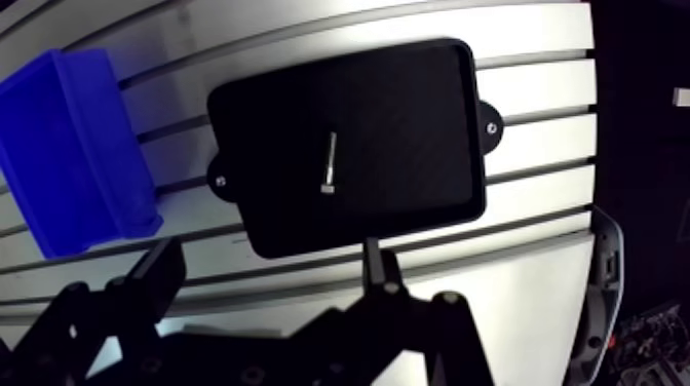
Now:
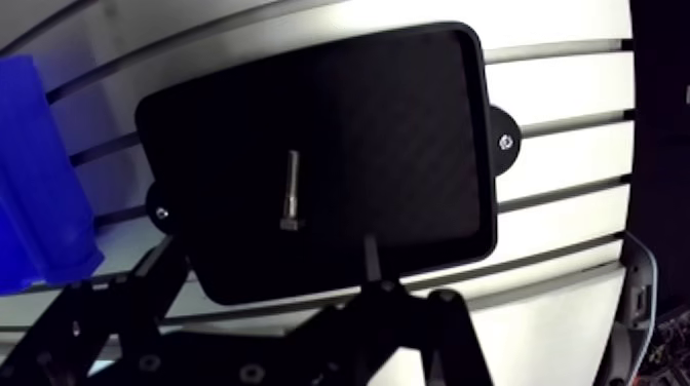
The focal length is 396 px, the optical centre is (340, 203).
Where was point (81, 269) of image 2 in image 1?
[145, 230]
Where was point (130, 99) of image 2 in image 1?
[199, 89]
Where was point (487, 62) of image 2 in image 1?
[477, 68]
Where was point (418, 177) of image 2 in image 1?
[425, 154]
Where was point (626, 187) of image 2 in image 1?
[592, 167]
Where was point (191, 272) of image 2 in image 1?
[243, 232]
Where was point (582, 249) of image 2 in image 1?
[557, 218]
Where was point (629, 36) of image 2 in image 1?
[592, 47]
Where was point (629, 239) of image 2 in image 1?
[597, 212]
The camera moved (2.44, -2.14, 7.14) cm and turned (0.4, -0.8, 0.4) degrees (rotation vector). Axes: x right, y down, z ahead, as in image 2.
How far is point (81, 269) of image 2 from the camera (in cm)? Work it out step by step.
In image 1: (145, 230)
Lens distortion: too large to triangulate
Estimated depth ≈ 22.4 cm
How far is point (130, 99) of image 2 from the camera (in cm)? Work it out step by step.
In image 1: (199, 89)
Lens distortion: too large to triangulate
Estimated depth ≈ 21.8 cm
